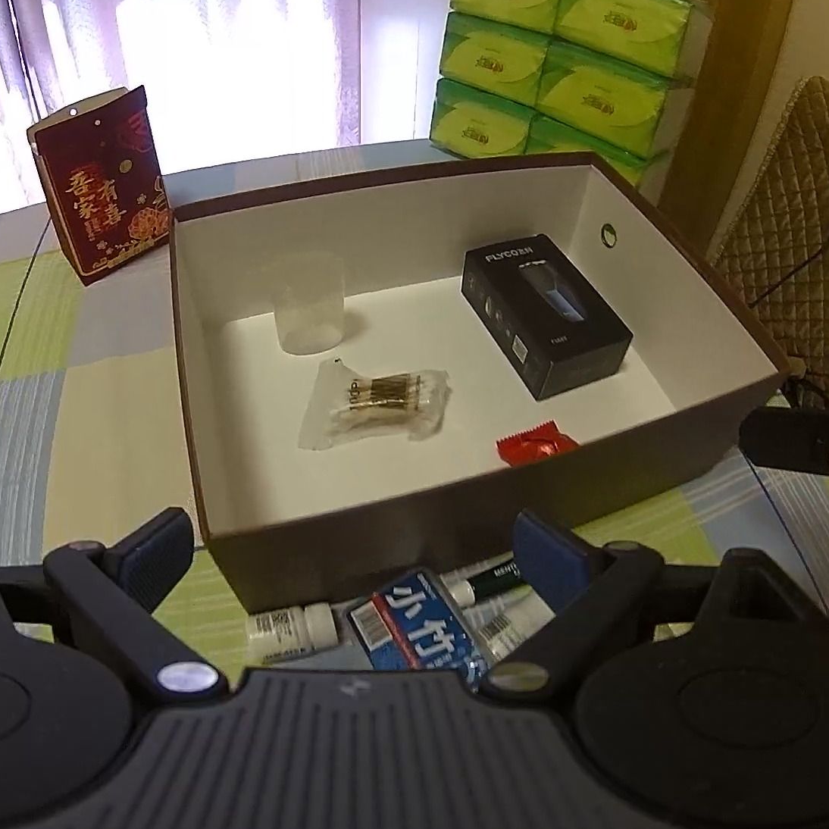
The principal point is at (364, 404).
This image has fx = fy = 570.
Operator: What is the position of the white bottle expressed in the camera frame? Axes: x right, y up, z backward. Answer in metres.
Robot: (-0.033, -0.135, -0.278)
Operator: Estimate the camera-relative 3D coordinates of the cup. Units: metres. Axes: x right, y up, z backward.
Robot: (-0.031, 0.049, -0.402)
Operator: Can you work out the 3D position of the blue pack relative to the camera? Please use x right, y up, z backward and give the numbers in metres.
Robot: (0.033, -0.123, -0.262)
